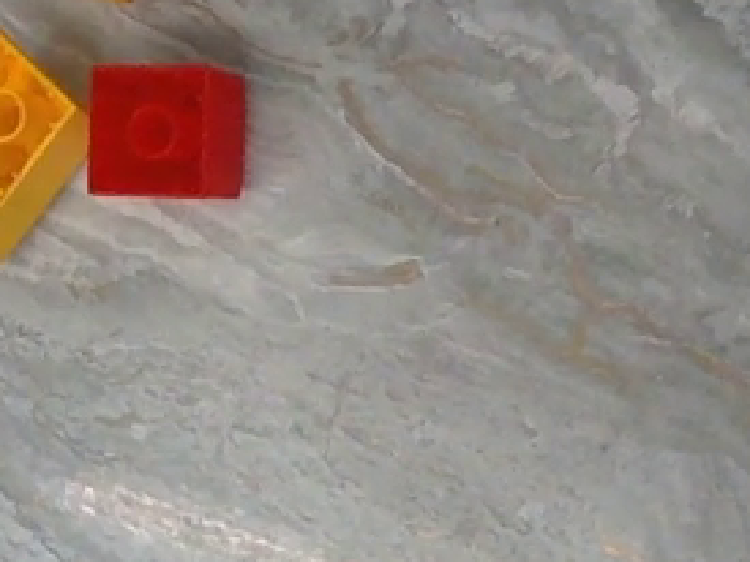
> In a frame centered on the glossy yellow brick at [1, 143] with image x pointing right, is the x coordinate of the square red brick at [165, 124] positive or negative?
positive
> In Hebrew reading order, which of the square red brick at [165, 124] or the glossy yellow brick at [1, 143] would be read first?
the square red brick
